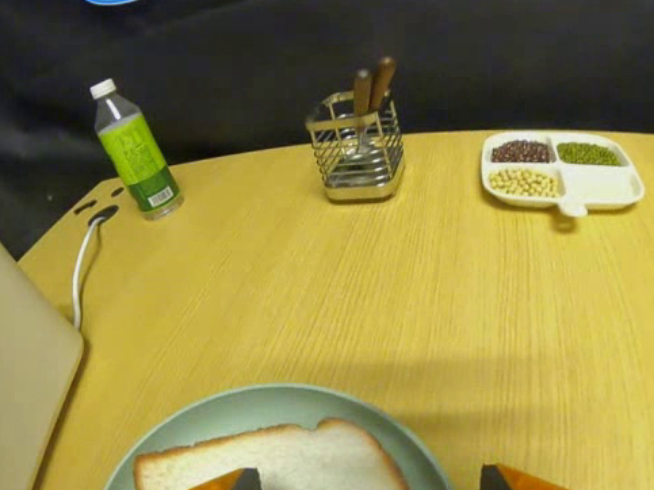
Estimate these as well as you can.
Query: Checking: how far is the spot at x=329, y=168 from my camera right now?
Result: approx. 45.6cm
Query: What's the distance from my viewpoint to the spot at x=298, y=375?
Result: approx. 28.3cm
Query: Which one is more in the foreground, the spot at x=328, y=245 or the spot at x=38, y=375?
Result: the spot at x=38, y=375
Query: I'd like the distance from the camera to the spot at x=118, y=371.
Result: approx. 33.4cm
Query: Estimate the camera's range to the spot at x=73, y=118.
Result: approx. 74.3cm
